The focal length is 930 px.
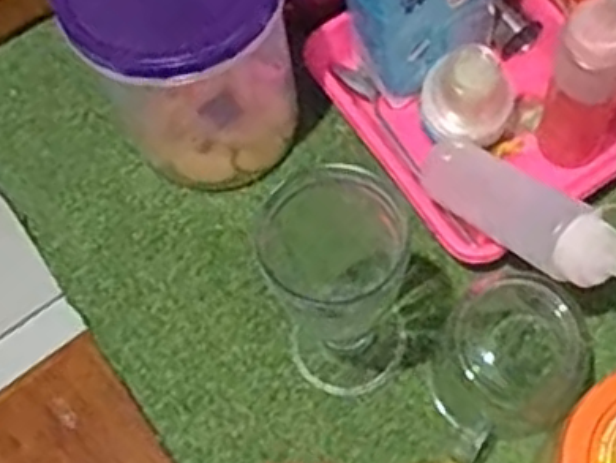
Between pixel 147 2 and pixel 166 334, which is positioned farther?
pixel 166 334

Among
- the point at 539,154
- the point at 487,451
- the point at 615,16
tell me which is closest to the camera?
the point at 615,16

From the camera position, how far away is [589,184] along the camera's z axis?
2.132ft

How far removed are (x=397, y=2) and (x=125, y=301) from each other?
0.908 ft

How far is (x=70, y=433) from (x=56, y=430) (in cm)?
2.1

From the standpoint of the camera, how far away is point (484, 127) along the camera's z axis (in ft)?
2.12

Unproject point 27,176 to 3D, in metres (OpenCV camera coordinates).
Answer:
(-0.204, -0.042, 0.710)

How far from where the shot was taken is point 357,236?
502 mm

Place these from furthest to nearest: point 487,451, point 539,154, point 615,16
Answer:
point 539,154 > point 487,451 > point 615,16

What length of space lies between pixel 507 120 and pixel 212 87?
0.724 ft

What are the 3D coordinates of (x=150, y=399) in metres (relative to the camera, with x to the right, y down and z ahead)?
(-0.102, 0.110, 0.636)

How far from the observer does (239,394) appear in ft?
2.07

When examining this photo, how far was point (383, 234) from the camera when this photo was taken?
0.51m

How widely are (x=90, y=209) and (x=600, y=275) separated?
366 mm

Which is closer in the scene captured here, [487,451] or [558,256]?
[558,256]

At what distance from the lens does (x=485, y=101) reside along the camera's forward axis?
2.074ft

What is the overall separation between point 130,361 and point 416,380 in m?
0.19

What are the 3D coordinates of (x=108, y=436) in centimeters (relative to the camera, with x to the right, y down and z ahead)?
(-29.2, 30.3, 144.0)

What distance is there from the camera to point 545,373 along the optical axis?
60.4cm

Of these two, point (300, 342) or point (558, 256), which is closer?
point (558, 256)

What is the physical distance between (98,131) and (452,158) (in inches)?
10.66

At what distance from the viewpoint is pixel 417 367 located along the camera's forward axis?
2.067 ft

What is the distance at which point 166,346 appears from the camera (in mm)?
646
